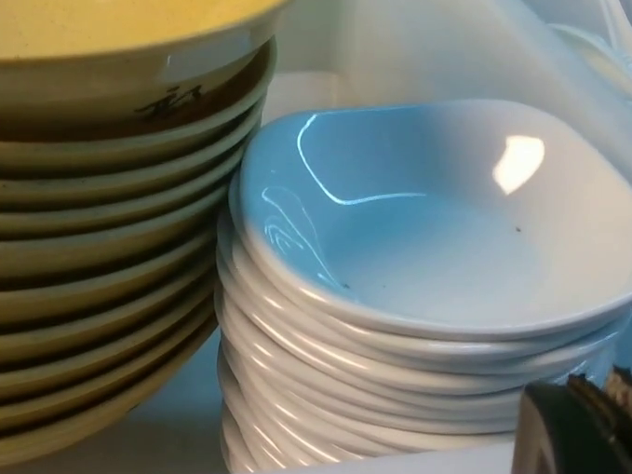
farthest of the plates at (448, 222) and the point at (552, 348): plates at (448, 222)
3D distance between the plates at (448, 222) and the point at (552, 348) (cm): 10.0
depth reading for the point at (160, 367) (cm): 30.8
the point at (490, 188) to the point at (324, 365) straight line (cm): 12.3
farthest of the point at (215, 137) and the point at (324, 365): point at (215, 137)
the point at (490, 188) depth value (cm): 33.7
